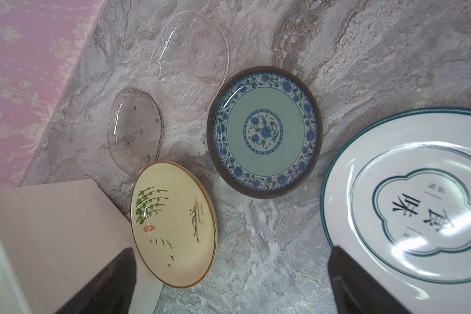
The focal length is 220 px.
Question: Is the white plate at [429, 192] on the right-hand or left-hand side of the blue-patterned plate at [264, 118] in this picture?
[A] left [B] right
Answer: [B] right

Question: On the screen, to get to the blue-patterned plate at [264, 118], which vertical direction does the white plate at [429, 192] need to take?
[A] up [B] down
Answer: [A] up

Question: Does the blue-patterned plate at [264, 118] stay within the width that fits between gripper fingers opened to 25 cm?
[A] Yes [B] No
Answer: [A] Yes

